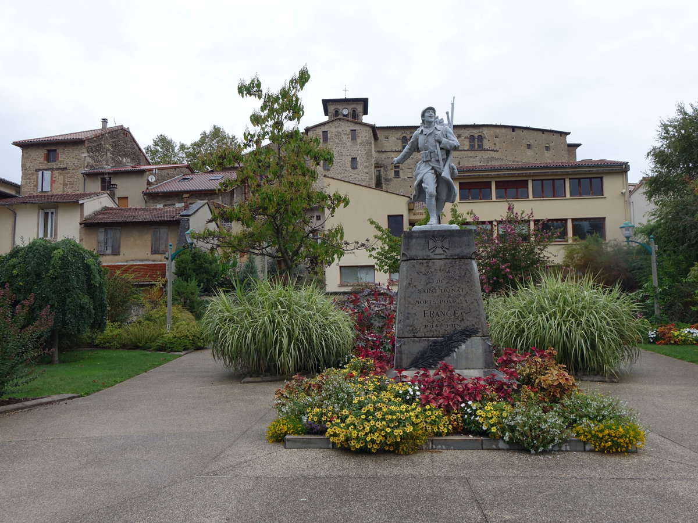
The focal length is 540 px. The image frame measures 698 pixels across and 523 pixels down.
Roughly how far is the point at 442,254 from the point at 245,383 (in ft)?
14.5

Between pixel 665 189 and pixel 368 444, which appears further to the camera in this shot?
pixel 665 189

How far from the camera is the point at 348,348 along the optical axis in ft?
31.9

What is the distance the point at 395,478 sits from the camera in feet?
14.4

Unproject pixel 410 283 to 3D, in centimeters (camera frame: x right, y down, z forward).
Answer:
(87, 30, 756)

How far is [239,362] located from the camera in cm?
1006

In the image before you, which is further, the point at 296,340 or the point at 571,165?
the point at 571,165

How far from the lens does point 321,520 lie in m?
3.63

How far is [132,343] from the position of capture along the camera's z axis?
17.2 metres

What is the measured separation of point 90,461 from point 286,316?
474cm

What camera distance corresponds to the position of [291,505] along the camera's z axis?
153 inches

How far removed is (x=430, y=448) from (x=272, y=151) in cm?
959

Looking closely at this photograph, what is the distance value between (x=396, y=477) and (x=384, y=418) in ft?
2.52

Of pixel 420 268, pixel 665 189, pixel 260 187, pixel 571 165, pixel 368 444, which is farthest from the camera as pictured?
pixel 571 165

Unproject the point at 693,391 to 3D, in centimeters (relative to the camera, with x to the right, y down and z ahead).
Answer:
(532, 201, 837)

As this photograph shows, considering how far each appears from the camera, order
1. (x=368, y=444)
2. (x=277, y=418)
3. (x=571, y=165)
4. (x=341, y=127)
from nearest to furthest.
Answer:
(x=368, y=444)
(x=277, y=418)
(x=571, y=165)
(x=341, y=127)

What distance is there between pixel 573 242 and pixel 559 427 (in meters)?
29.3

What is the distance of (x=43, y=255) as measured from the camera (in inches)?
529

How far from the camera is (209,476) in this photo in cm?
456

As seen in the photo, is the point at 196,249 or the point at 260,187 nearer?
the point at 260,187

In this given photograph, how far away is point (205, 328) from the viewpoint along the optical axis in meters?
10.2

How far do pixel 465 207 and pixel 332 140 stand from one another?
101 ft

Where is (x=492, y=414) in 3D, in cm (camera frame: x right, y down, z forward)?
(141, 149, 530)
